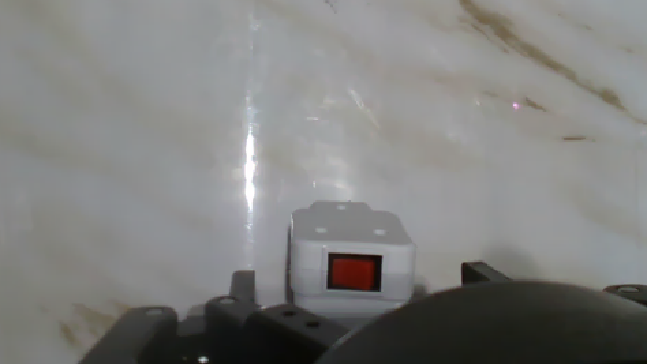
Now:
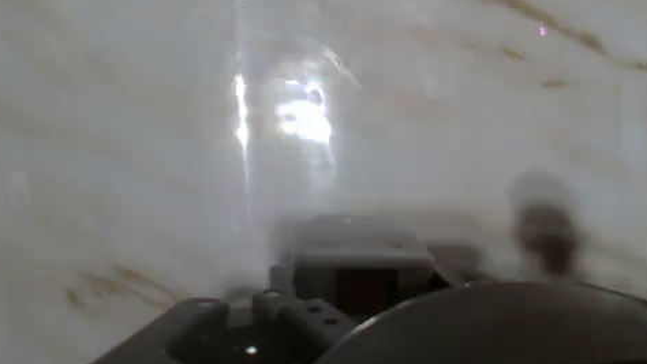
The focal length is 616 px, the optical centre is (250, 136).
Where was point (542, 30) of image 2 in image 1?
[562, 83]
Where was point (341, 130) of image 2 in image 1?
[355, 169]
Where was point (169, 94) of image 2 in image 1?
[181, 122]
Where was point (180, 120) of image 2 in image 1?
[190, 149]
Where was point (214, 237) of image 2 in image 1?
[217, 274]
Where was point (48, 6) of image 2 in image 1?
[65, 26]
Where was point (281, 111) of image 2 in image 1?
[295, 146]
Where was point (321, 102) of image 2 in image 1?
[337, 141]
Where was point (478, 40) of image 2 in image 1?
[498, 88]
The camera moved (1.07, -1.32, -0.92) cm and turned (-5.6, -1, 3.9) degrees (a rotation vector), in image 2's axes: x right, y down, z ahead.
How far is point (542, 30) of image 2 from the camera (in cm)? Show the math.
Match in image 1: (562, 83)
Lens distortion: small
Without the rotation = (562, 83) rotated by (5.6, 1, -3.9) degrees = (574, -1)
Disparity in x = 574 - 542 = 32 px
Pixels from centre = 574 - 250 = 324 px
Depth = (focal length × move right - pixels from centre × move ahead) / disparity = (616 × 1.07 - 324 × (-0.92)) / 32 = (659.12 - (-298.08)) / 32 = 957.2 / 32 = 29.9 cm
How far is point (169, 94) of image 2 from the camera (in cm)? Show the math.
Match in image 1: (181, 122)
Lens distortion: small
Without the rotation = (181, 122) rotated by (5.6, 1, -3.9) degrees = (189, 66)
Disparity in y = 66 - 94 = -28 px
Pixels from centre = 66 - 136 = -70 px
Depth = (focal length × move down - pixels from centre × move ahead) / disparity = (616 × (-1.32) - (-70) × (-0.92)) / (-28) = (-813.12 - 64.4) / (-28) = -877.52 / (-28) = 31.3 cm
